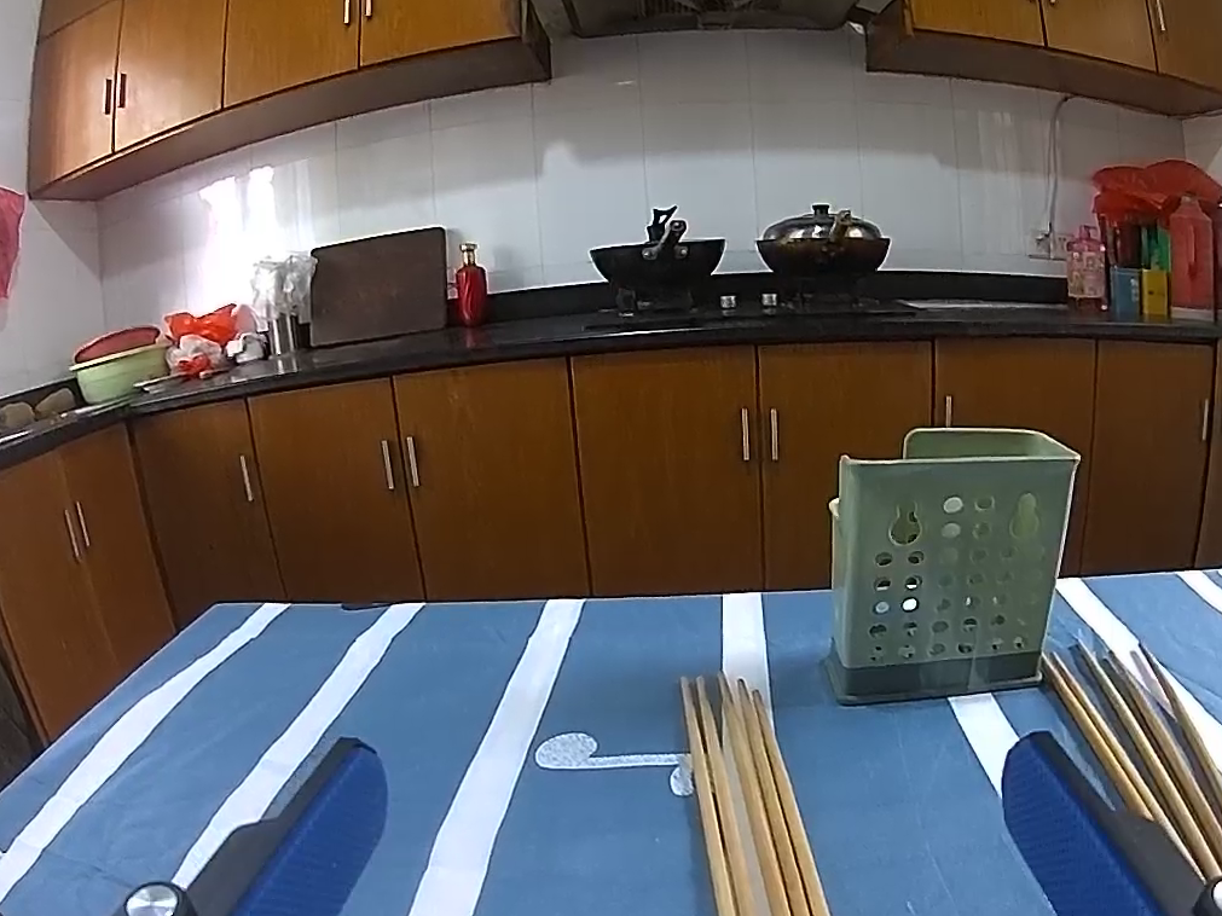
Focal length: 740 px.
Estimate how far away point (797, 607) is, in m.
0.532
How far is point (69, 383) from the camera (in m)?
1.613
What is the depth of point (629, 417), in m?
1.488
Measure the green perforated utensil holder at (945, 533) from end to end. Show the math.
Physical span: about 15.4 cm
Edge pixels: (949, 694), (956, 429)
Apparent span = sqrt((956 - 949)^2 + (694 - 429)^2) = 265 px
